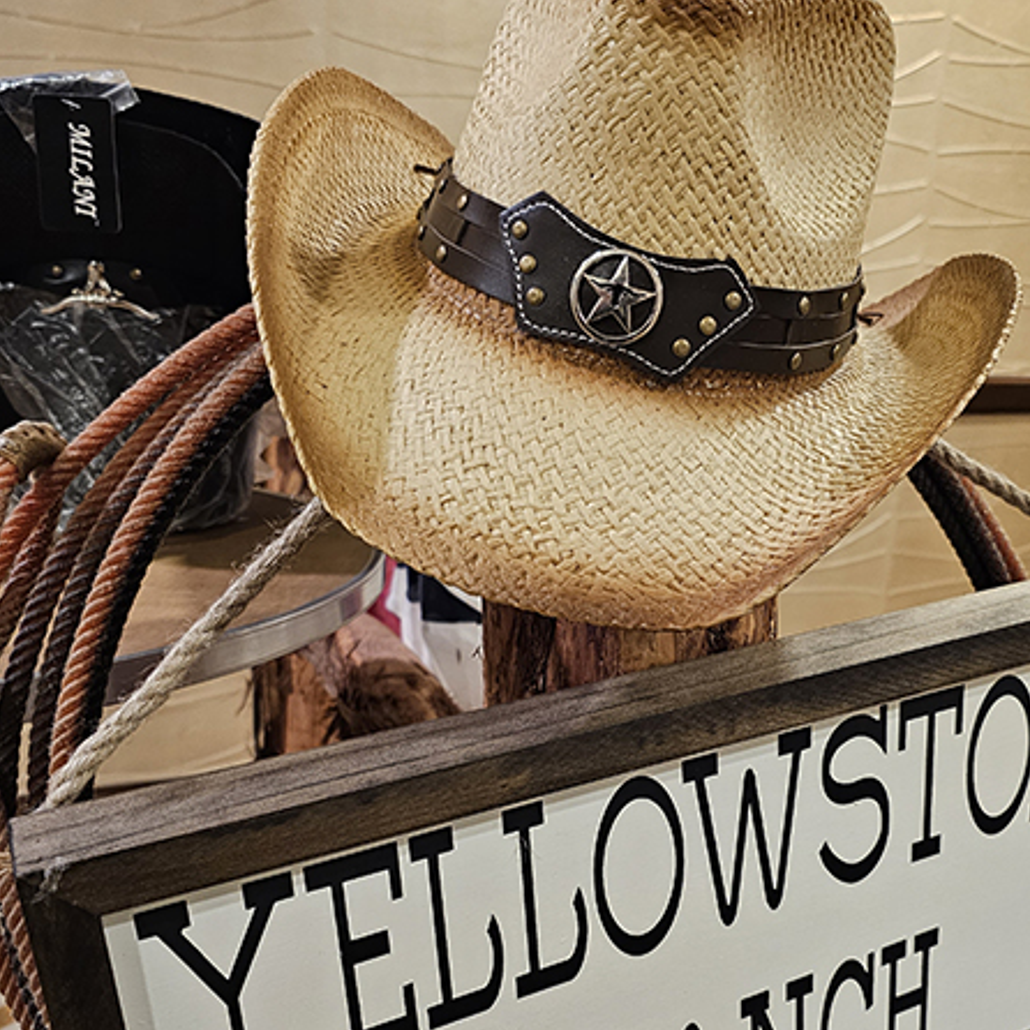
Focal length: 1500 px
Physically, the leather strap buckle at [631, 292] is about 0.18 m in length.
The actual distance between the rustic wood frame at [541, 767] and the straw cowboy hat at [610, 296] is close to 0.19 m.
